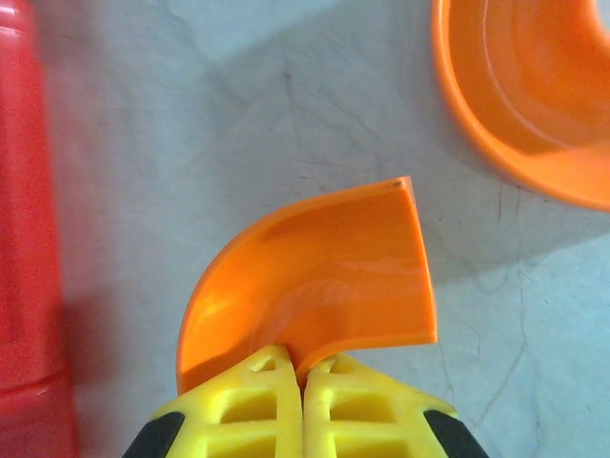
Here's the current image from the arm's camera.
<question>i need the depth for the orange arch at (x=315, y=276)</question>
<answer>Approximately 87 millimetres</answer>
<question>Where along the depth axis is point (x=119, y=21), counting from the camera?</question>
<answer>Approximately 131 millimetres</answer>
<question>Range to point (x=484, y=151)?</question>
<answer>Approximately 88 millimetres</answer>
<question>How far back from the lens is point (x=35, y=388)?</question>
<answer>Approximately 122 millimetres</answer>
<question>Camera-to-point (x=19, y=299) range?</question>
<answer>Approximately 119 millimetres</answer>
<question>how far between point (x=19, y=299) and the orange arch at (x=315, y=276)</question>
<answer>Approximately 99 millimetres</answer>
